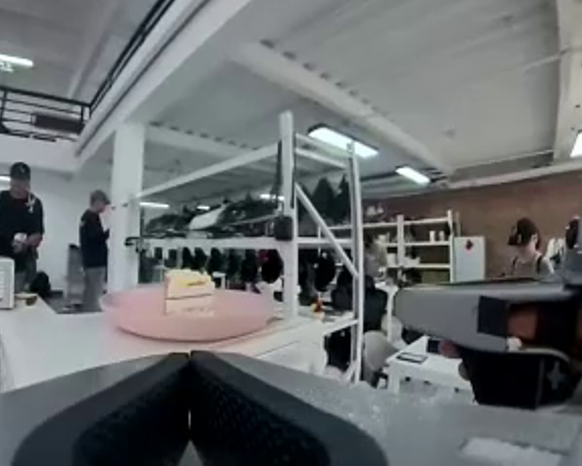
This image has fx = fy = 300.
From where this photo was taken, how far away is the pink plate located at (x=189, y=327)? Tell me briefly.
Maybe 0.32 m.

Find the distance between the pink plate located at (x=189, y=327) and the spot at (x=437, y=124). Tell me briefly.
About 4.26 m.

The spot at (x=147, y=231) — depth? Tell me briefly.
About 2.34 m.

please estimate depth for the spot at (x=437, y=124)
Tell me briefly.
Its depth is about 3.80 m.

